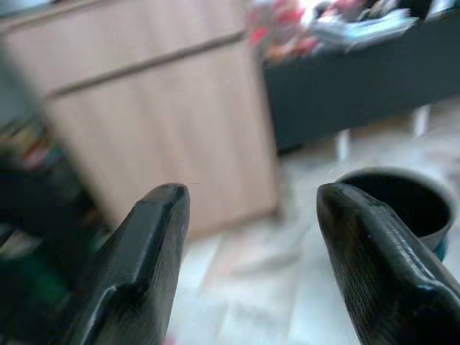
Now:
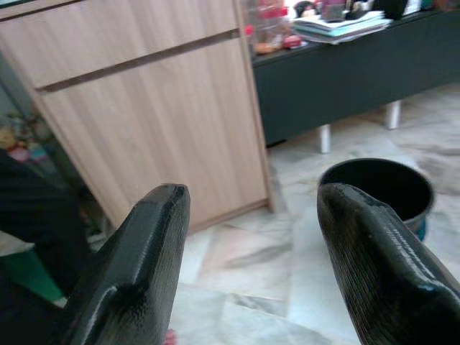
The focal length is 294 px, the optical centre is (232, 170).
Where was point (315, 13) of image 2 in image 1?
[335, 13]
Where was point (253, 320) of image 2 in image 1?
[254, 333]
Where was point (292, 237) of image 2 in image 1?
[301, 247]
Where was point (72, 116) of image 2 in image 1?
[80, 119]
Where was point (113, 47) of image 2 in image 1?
[118, 51]
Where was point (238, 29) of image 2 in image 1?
[245, 31]
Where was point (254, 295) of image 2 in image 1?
[257, 305]
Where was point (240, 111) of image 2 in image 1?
[248, 115]
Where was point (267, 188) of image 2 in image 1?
[275, 195]
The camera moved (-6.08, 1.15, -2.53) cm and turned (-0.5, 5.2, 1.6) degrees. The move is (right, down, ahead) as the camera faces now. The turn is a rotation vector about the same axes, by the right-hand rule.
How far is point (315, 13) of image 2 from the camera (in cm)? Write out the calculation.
In image 1: (335, 13)
Lens distortion: small
Without the rotation = (335, 13) rotated by (0.5, -5.2, -1.6) degrees = (302, 11)
Parallax in x = 302 − 315 = -13 px
Pixels from centre = 302 − 232 = 70 px
Depth = (focal length × move right − pixels from centre × move ahead) ÷ parallax = (294 × (-6.08) − 70 × (-2.53)) ÷ (-13) = (-1787.52 − (-177.1)) ÷ (-13) = -1610.42 ÷ (-13) = 123.9 cm
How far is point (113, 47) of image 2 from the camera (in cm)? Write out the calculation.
In image 1: (118, 51)
Lens distortion: small
Without the rotation = (118, 51) rotated by (0.5, -5.2, -1.6) degrees = (82, 47)
Parallax in x = 82 − 113 = -31 px
Pixels from centre = 82 − 232 = -150 px
Depth = (focal length × move right − pixels from centre × move ahead) ÷ parallax = (294 × (-6.08) − (-150) × (-2.53)) ÷ (-31) = (-1787.52 − 379.5) ÷ (-31) = -2167.02 ÷ (-31) = 69.9 cm
